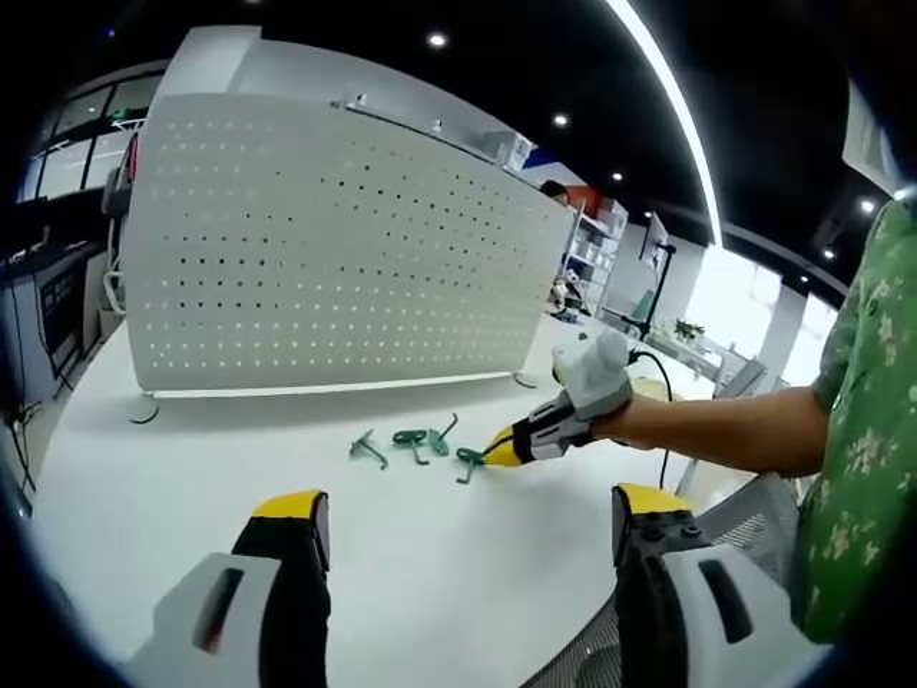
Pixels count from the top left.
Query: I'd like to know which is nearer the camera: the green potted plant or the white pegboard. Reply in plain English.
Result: Going with the white pegboard.
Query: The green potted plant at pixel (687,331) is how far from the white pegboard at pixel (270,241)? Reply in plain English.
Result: The distance is about 4220 millimeters.
